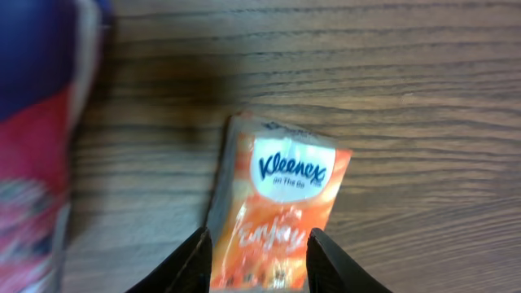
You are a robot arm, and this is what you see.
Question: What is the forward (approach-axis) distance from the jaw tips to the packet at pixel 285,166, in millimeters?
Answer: 18 mm

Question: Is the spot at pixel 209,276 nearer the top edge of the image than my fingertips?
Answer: no

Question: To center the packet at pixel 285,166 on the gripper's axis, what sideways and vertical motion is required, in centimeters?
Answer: 1.1 cm to the right and 2.1 cm up

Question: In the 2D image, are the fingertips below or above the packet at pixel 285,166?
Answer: below

